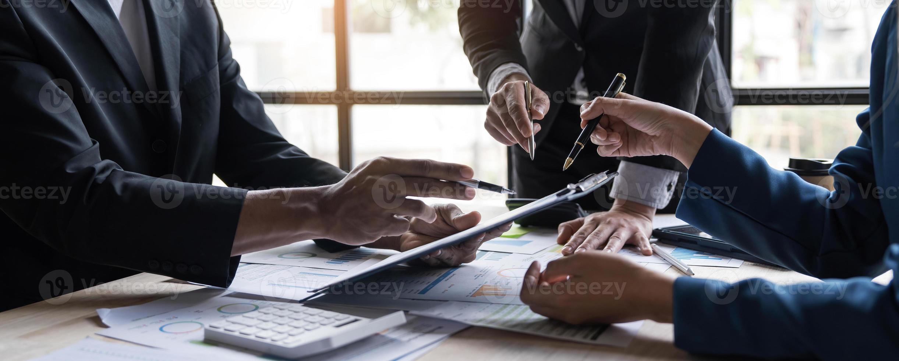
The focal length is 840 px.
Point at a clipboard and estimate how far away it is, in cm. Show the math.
Position in the image: (475, 230)
Opposite edges: (305, 298), (616, 174)
Span in the image = √((616 - 305)² + (298 - 174)²) = 335 px
Actual span ≈ 31.7 cm
Depth = focal length · actual span / span in the image = 840 · 31.7 / 335 = 79.5 cm
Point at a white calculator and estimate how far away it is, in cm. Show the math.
Position in the image: (301, 328)
Opposite edges: (204, 335), (404, 321)
Span in the image = √((404 - 204)² + (335 - 321)²) = 200 px
Actual span ≈ 16.4 cm
Depth = focal length · actual span / span in the image = 840 · 16.4 / 200 = 68.9 cm
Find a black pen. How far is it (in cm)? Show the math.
Position in the image: (594, 121)
Opposite edges: (563, 169), (623, 74)
Span in the image = √((623 - 563)² + (169 - 74)²) = 112 px
Actual span ≈ 13.3 cm
Depth = focal length · actual span / span in the image = 840 · 13.3 / 112 = 99.8 cm
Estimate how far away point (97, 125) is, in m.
0.971
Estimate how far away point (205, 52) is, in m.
1.160
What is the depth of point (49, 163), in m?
0.817
